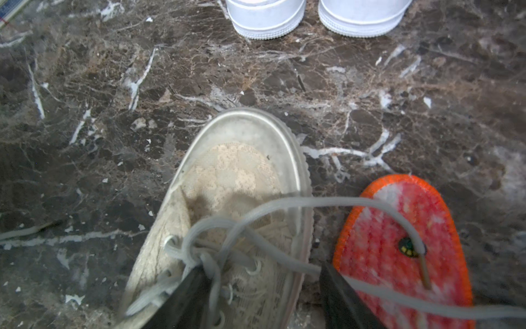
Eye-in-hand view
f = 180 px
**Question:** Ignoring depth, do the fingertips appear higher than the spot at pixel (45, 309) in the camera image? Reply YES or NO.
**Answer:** YES.

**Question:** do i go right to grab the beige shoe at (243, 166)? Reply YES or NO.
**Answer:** NO

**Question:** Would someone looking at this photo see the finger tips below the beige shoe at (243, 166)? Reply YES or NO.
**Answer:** YES.

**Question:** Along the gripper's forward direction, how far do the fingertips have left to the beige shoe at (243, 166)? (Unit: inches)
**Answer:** The forward offset of the beige shoe at (243, 166) from the gripper's fingertips along the tool axis is 1.7 in.

